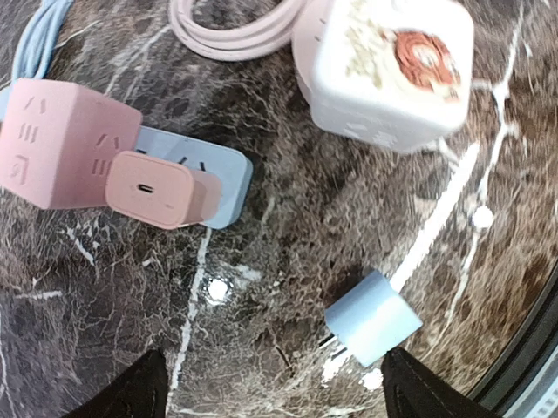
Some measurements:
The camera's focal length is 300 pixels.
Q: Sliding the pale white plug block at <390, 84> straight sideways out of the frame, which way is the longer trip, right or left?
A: left
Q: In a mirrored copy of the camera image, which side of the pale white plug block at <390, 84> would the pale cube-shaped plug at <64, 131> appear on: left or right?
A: right
